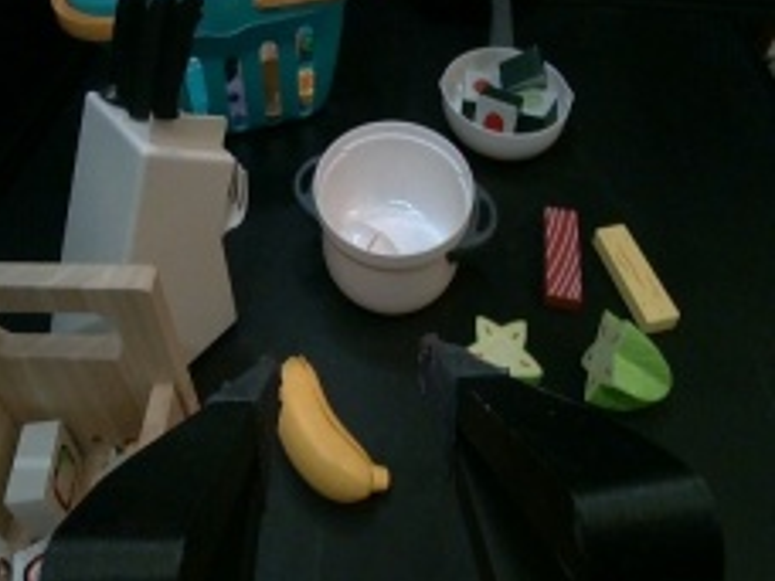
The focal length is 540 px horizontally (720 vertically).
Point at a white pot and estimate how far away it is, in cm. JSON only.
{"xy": [395, 205], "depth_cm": 44.3}
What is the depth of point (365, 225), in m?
0.417
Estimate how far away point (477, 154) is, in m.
0.496
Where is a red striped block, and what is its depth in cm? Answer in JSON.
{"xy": [562, 225], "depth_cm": 42.7}
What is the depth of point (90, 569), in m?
0.070
